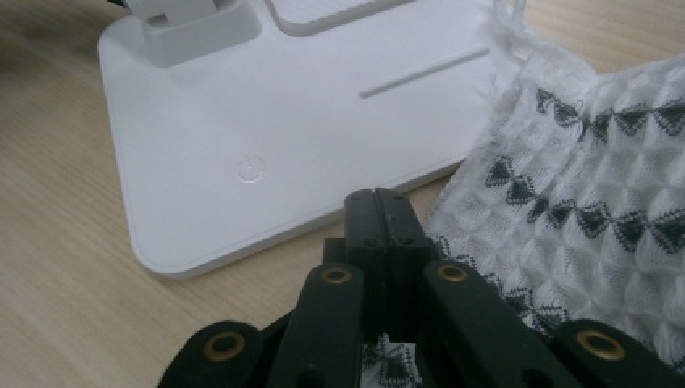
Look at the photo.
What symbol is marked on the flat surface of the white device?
It has a small round power-button symbol on it.
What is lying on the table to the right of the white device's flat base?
A textured cloth is lying to the right of the device's base.
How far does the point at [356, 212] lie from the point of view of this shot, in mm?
85
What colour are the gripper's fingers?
The gripper's fingers are black.
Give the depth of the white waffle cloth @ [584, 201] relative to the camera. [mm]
96
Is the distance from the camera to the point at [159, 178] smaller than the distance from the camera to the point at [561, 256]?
no
